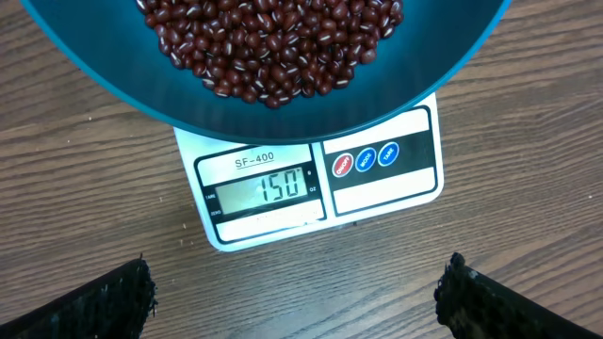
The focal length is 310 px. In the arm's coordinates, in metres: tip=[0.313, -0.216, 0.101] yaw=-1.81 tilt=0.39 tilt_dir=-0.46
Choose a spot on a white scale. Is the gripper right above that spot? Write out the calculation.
White scale: at (277, 192)
Where the gripper would land: (287, 213)
Offset right in the image ~ -0.006 m
Offset up in the image ~ 0.014 m
Image right, in the arm's axes = (cos(yaw), sin(yaw)) = (cos(-1.81), sin(-1.81)) = (-0.237, -0.972)
Image up, in the arm's axes = (-sin(yaw), cos(yaw)) = (0.972, -0.237)
Move = offset right * image right + offset up * image up = -0.006 * (-0.237, -0.972) + 0.014 * (0.972, -0.237) = (0.015, 0.003) m
Goal = tip + move = (0.313, -0.216) + (0.015, 0.003) = (0.328, -0.213) m
Distance to move = sqrt(0.015**2 + 0.003**2) = 0.015 m
Lined up (within 0.02 m)? 0.015 < 0.02, so yes
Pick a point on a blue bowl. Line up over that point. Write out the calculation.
Blue bowl: at (97, 29)
Where the gripper would land: (287, 213)
Offset right in the image ~ -0.072 m
Offset up in the image ~ 0.082 m
Image right, in the arm's axes = (cos(yaw), sin(yaw)) = (cos(-1.81), sin(-1.81)) = (-0.237, -0.972)
Image up, in the arm's axes = (-sin(yaw), cos(yaw)) = (0.972, -0.237)
Move = offset right * image right + offset up * image up = -0.072 * (-0.237, -0.972) + 0.082 * (0.972, -0.237) = (0.097, 0.051) m
Goal = tip + move = (0.313, -0.216) + (0.097, 0.051) = (0.410, -0.165) m
Distance to move = sqrt(0.097**2 + 0.051**2) = 0.110 m
Lined up to begin with (within 0.02 m)? 0.110 >= 0.02, so no
